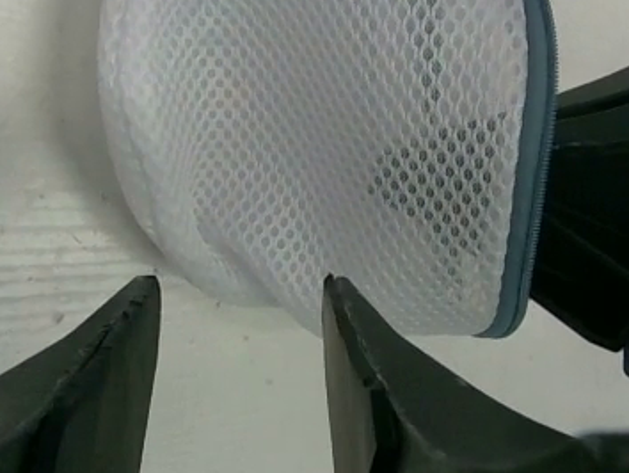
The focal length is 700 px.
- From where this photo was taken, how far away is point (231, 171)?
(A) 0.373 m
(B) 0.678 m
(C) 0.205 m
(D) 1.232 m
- C
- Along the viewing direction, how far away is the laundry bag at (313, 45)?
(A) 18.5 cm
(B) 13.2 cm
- A
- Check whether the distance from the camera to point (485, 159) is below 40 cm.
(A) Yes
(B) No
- A
